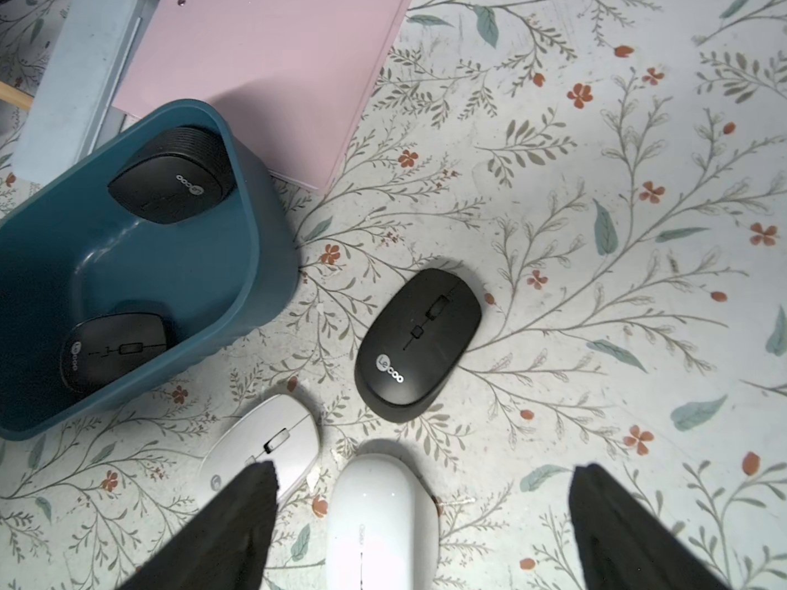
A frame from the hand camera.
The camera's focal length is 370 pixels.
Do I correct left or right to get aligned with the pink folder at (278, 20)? left
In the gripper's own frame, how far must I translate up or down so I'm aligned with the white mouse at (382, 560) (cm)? down: 14.5 centimetres
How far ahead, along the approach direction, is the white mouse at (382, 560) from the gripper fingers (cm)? about 5.9 centimetres
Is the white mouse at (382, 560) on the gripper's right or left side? left
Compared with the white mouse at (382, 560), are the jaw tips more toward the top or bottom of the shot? top
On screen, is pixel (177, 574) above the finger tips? no
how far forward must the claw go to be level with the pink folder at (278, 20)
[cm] about 32.2 centimetres
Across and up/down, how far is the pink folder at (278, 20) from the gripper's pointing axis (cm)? left: 13.4 centimetres; up: 12.3 centimetres
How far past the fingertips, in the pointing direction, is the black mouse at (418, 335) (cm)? about 12.8 centimetres
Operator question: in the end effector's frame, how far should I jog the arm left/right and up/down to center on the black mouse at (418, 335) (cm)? left: 0.7 centimetres; down: 5.0 centimetres
